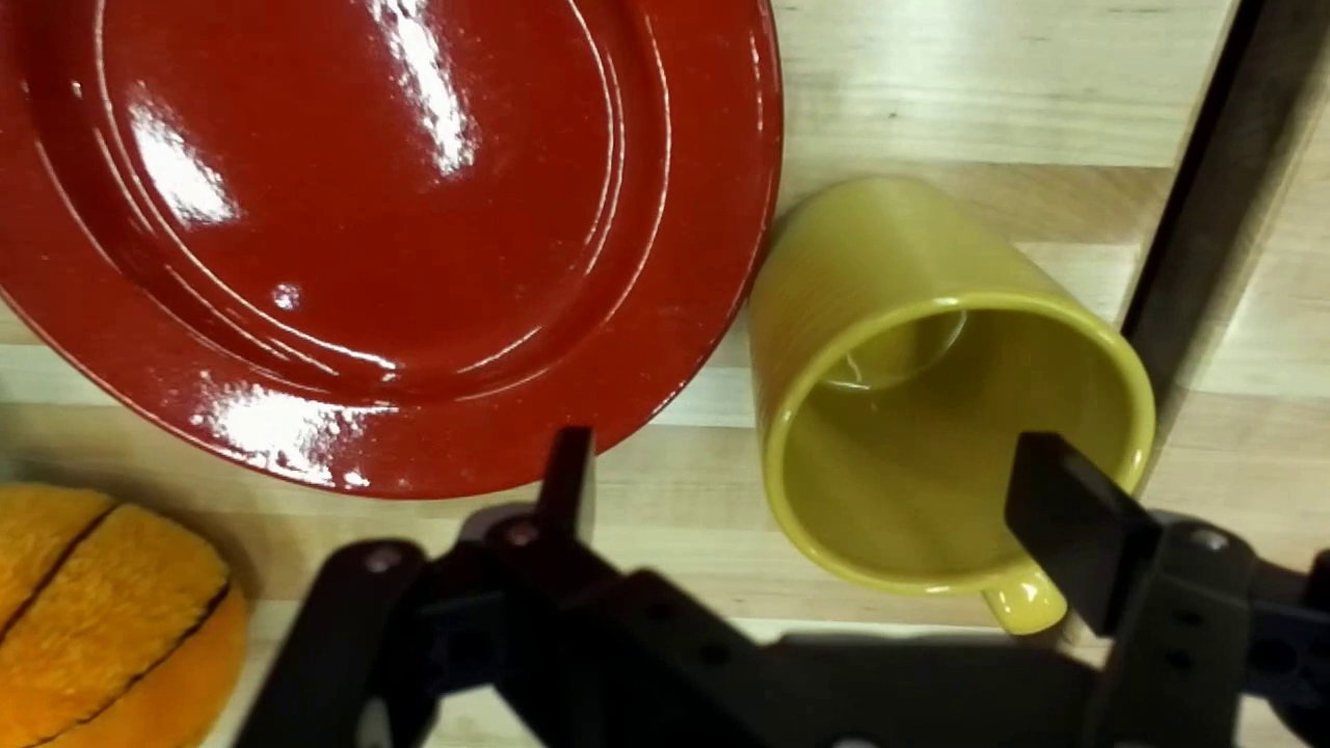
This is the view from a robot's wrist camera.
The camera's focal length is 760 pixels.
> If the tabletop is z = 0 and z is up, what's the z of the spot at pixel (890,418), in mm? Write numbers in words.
Thirty-two millimetres
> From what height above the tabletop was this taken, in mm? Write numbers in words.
Two hundred fifty millimetres
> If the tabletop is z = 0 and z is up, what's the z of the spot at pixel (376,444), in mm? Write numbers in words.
Twenty-two millimetres
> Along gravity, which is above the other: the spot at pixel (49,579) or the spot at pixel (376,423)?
The spot at pixel (49,579)
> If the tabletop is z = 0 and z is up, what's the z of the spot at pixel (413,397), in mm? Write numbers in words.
Fifteen millimetres
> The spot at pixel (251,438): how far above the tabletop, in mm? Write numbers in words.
Twenty-three millimetres
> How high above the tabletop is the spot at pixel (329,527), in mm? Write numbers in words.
Zero millimetres
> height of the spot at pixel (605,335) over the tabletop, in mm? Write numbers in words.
Nineteen millimetres
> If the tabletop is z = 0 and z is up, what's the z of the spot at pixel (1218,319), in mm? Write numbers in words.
Zero millimetres
